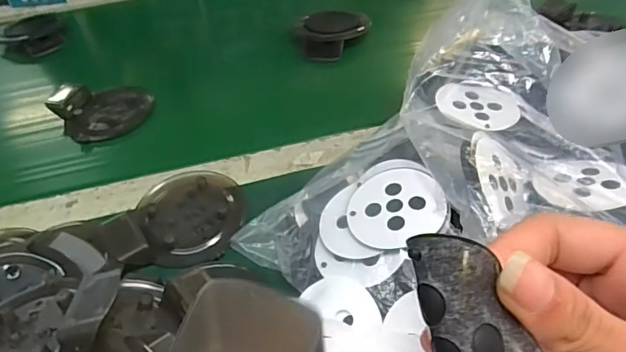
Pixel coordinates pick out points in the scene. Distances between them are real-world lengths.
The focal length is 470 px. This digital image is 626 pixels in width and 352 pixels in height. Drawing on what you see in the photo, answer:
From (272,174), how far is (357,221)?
124 mm

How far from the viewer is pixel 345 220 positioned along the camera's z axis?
0.30 m

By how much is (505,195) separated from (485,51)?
0.11m

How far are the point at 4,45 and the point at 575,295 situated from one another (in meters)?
0.72

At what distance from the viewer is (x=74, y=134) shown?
46.7 centimetres

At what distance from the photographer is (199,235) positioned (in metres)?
0.36

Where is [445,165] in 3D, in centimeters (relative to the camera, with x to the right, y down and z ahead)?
(8.4, -0.7, 29.9)

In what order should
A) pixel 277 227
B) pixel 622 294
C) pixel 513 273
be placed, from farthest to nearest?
pixel 277 227 → pixel 622 294 → pixel 513 273

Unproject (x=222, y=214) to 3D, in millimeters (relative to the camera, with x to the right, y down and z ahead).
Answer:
(-70, 30, 365)

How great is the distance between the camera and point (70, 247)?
318 millimetres

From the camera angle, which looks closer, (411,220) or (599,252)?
(599,252)

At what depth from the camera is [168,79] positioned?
837mm

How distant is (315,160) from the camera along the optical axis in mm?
409

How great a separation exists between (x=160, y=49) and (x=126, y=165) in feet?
0.78

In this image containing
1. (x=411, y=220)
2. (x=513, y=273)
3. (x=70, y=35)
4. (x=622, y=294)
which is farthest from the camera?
(x=70, y=35)

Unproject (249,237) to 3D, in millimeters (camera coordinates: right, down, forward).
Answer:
(-45, 44, 341)

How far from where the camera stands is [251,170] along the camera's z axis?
1.336 feet

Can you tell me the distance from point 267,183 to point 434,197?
148 mm

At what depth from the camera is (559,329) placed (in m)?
0.13

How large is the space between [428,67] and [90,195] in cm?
29.3

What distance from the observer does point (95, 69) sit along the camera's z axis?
0.76 meters

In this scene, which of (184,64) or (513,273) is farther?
(184,64)
